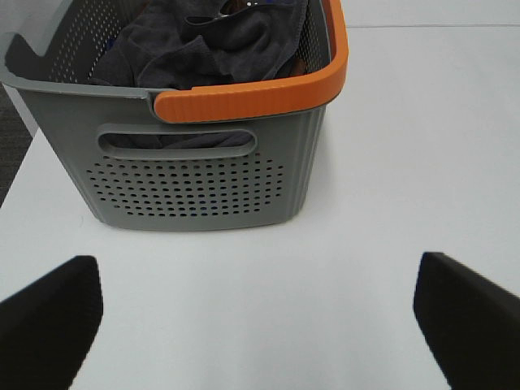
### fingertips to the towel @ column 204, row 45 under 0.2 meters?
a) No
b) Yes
a

